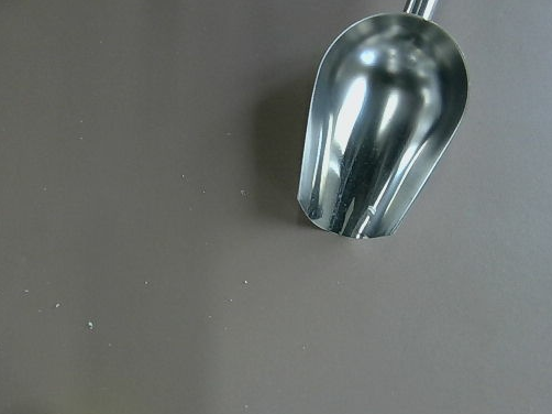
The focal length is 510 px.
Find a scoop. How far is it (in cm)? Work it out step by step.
Position in the image: (389, 94)
Edges: (318, 73), (464, 105)
Apparent span = sqrt((464 - 318)^2 + (105 - 73)^2) = 149 px
Physical span: about 9.8 cm
Depth = focal length * physical span / apparent span = 510 * 9.8 / 149 = 33.5 cm
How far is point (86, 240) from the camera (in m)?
0.36
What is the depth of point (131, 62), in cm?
36.7
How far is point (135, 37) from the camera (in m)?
0.37
